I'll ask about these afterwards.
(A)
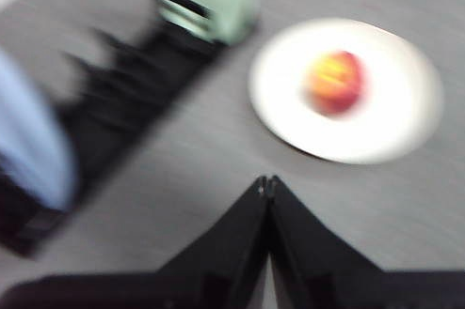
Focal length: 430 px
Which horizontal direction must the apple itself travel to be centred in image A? left
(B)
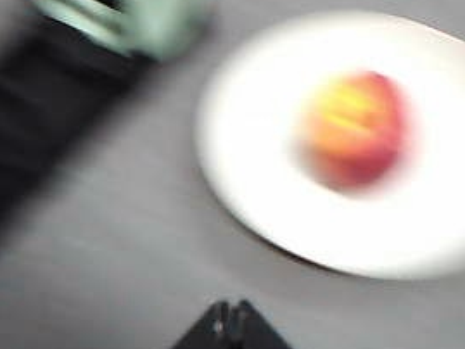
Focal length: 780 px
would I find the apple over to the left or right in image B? right
